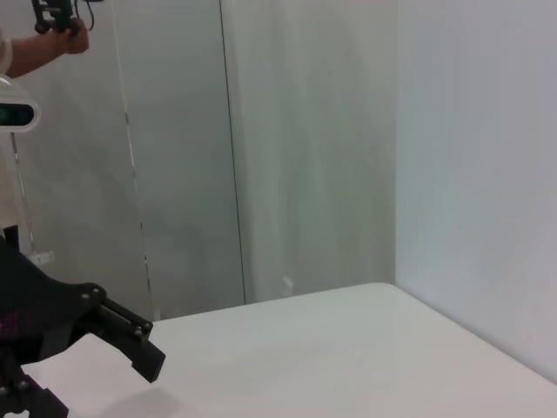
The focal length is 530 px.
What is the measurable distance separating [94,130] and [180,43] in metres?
0.395

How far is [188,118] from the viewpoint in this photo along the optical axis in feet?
5.712

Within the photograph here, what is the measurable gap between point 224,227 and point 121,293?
17.06 inches

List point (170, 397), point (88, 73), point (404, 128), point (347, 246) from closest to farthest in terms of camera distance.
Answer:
point (170, 397) → point (404, 128) → point (347, 246) → point (88, 73)

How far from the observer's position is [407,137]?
0.738 m

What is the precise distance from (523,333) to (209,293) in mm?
1480

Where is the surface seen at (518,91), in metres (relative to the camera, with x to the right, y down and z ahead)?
(0.233, -0.119, 0.531)

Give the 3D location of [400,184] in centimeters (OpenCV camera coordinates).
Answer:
(17.1, -3.8, 77.4)

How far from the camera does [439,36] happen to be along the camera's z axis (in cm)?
64.0

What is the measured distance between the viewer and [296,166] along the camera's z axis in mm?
1253

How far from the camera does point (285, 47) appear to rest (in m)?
1.193

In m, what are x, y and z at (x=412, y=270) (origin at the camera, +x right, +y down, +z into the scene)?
(0.188, 0.088, 0.775)

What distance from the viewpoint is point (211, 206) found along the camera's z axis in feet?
6.041

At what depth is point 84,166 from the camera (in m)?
1.749

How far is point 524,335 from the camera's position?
0.570 metres

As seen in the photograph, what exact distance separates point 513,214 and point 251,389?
1.084 ft

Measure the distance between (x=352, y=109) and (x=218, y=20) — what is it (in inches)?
34.68

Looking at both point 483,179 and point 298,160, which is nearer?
point 483,179

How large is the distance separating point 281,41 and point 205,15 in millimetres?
544

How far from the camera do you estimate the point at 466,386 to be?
54.1cm

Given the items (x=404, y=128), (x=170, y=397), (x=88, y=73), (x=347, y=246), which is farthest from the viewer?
(x=88, y=73)

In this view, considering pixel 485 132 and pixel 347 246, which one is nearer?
pixel 485 132
